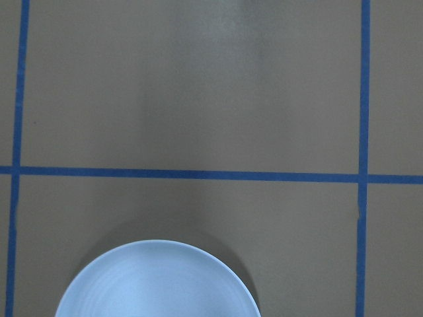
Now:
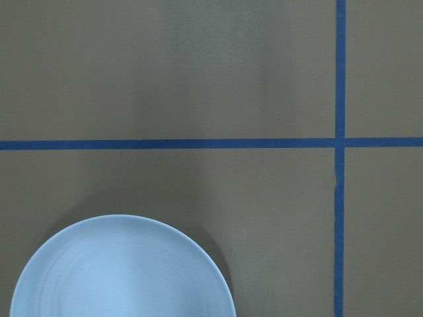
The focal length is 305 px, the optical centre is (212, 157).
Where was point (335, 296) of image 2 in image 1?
out of view
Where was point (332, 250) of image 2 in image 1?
[353, 279]
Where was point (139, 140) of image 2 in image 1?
[177, 170]
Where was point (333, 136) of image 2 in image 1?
[356, 172]
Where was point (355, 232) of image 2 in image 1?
[376, 262]
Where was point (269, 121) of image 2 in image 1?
[297, 157]
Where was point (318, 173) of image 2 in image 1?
[342, 206]
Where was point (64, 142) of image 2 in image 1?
[106, 169]
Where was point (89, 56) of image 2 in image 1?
[133, 91]
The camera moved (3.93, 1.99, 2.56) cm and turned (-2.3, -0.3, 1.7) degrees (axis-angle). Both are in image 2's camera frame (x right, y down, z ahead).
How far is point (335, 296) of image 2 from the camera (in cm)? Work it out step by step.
Same point in image 1: out of view, so can't triangulate
Depth by eye ≈ 32.6 cm
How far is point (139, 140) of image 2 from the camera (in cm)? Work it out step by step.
Same point in image 1: (177, 170)
Lens distortion: small
Without the rotation = (177, 170) rotated by (2.3, 0.3, -1.7) degrees = (179, 159)
Disparity in x = 179 - 139 = 40 px
Pixels from centre = 179 - 212 = -33 px
Depth = (focal length * move right - pixels from centre * move ahead) / disparity = (305 * 3.93 - (-33) * 2.56) / 40 = (1198.65 - (-84.48)) / 40 = 1283.13 / 40 = 32.1 cm
